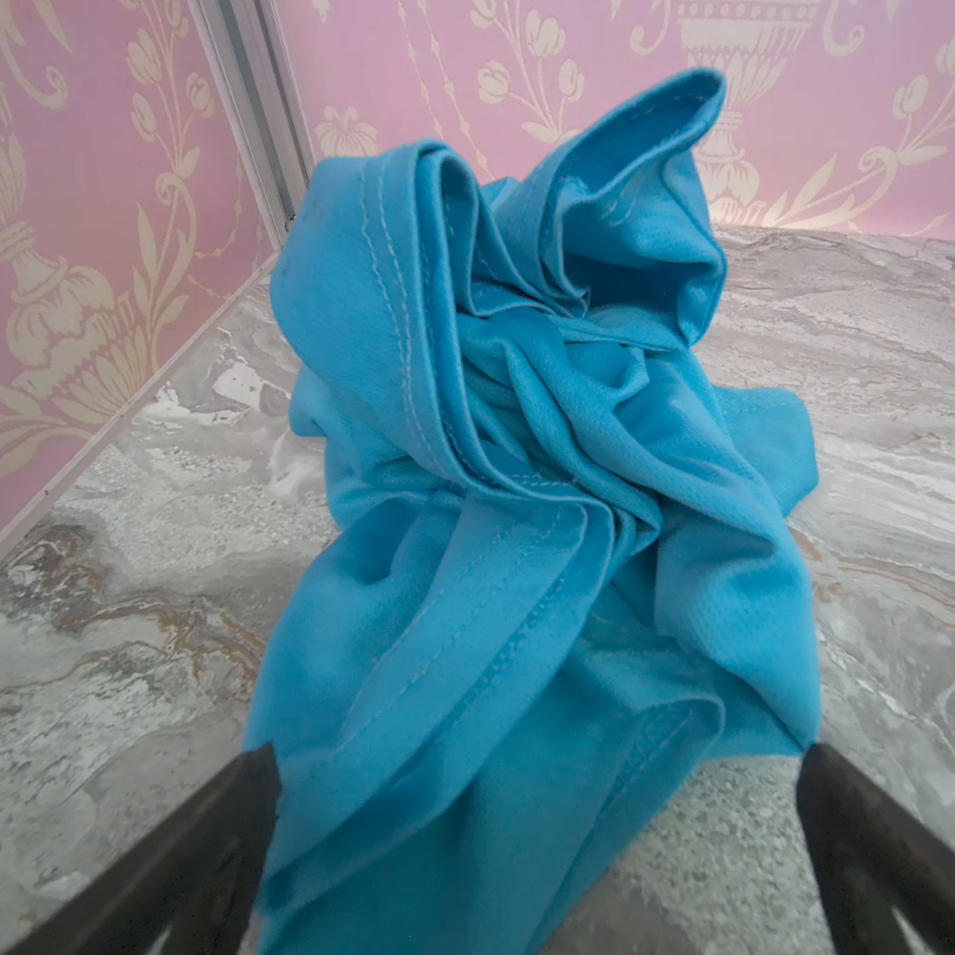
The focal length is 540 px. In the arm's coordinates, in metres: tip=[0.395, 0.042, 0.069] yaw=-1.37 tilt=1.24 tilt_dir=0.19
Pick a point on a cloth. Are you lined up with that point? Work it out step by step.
Cloth: pixel (545, 631)
Where the gripper would land if lowered straight down: (530, 836)
Offset right in the picture ≈ 0.003 m
Offset up in the picture ≈ 0.028 m
Picture right, in the arm's axes = (cos(yaw), sin(yaw)) = (cos(-1.37), sin(-1.37)) = (0.199, -0.980)
Picture up, in the arm's axes = (-sin(yaw), cos(yaw)) = (0.980, 0.199)
Move = offset right × picture right + offset up × picture up = 0.003 × (0.199, -0.980) + 0.028 × (0.980, 0.199) = (0.028, 0.003) m
New position = tip + move = (0.395, 0.042) + (0.028, 0.003) = (0.423, 0.045) m
Length of the move = √(0.028² + 0.003²) = 0.028 m
Lined up (within 0.02 m)? 0.028 ≥ 0.02, so no
